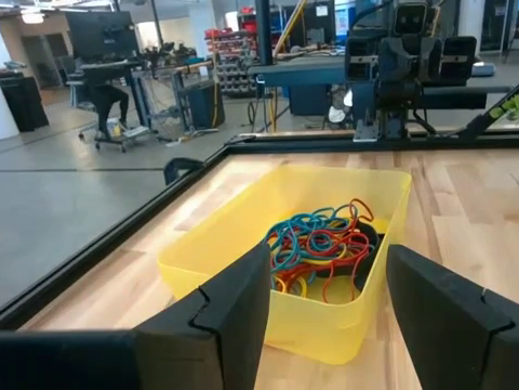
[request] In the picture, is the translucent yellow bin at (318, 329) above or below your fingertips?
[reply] Below.
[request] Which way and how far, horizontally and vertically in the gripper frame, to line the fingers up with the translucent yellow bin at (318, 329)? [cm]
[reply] 0.3 right; 11.1 down
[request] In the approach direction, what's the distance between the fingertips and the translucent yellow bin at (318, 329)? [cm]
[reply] 9.8
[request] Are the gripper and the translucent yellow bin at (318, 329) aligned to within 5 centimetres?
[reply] No.
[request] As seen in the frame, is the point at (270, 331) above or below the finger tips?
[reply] Below.
